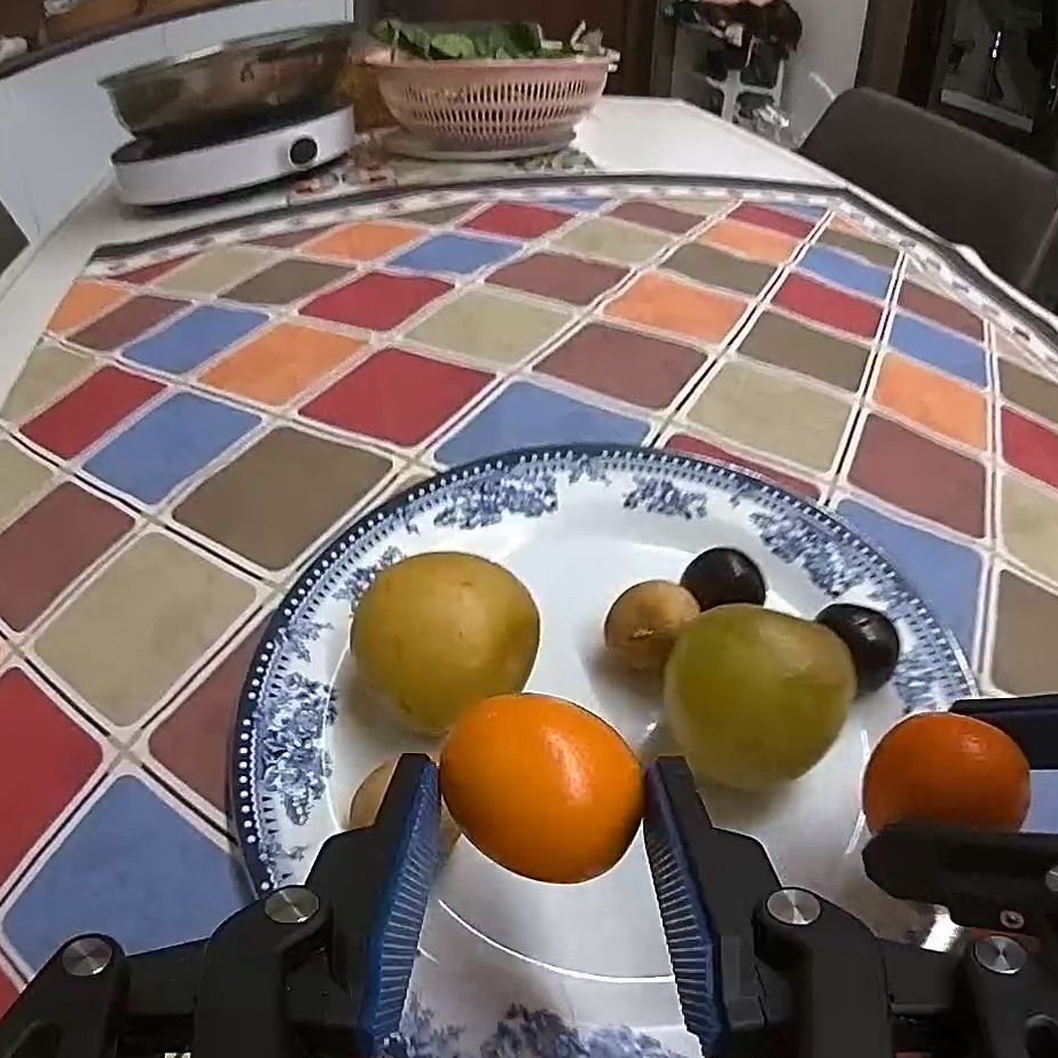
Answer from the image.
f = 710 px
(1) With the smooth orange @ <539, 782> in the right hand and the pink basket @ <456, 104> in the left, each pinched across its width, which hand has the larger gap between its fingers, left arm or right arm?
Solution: left arm
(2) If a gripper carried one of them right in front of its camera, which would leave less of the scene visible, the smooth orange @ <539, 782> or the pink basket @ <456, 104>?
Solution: the pink basket
